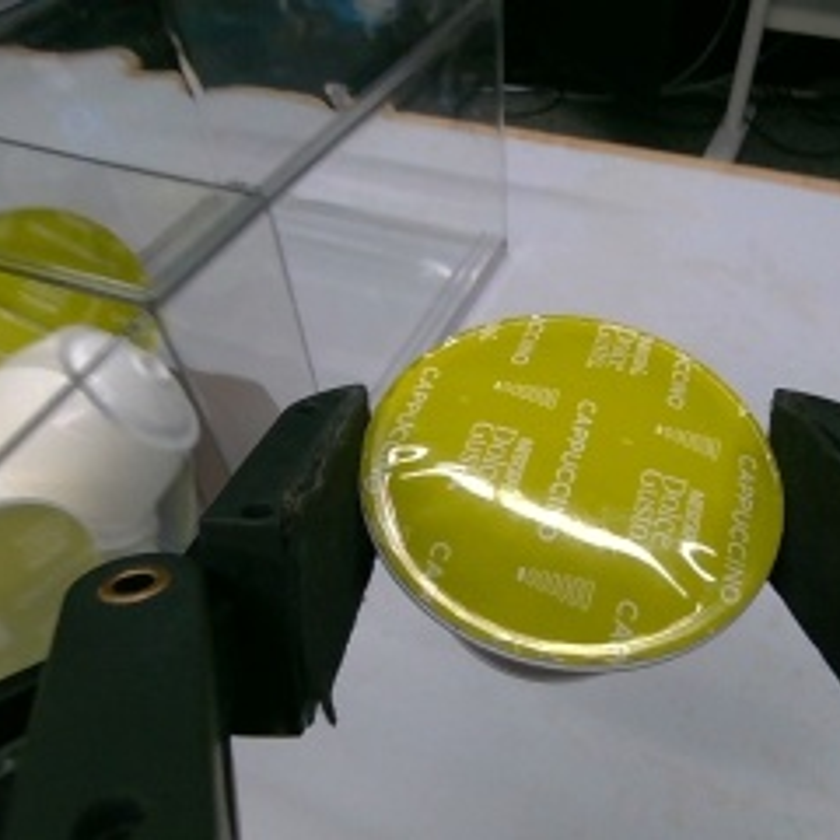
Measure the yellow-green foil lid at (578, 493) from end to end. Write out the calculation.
Real size ≈ 4.7 cm
Opposite edges: (362, 493), (778, 493)
Size in the image = 778 - 362 = 416 px
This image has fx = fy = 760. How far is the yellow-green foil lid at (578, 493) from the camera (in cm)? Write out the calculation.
Distance from the camera = focal length * real size / size in the image = 760 * 4.7 / 416 = 8.6 cm
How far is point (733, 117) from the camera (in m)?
1.579
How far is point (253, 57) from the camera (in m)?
0.320
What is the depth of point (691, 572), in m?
0.078
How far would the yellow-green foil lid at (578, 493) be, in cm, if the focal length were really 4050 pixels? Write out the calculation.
Distance from the camera = focal length * real size / size in the image = 4050 * 4.7 / 416 = 45.8 cm
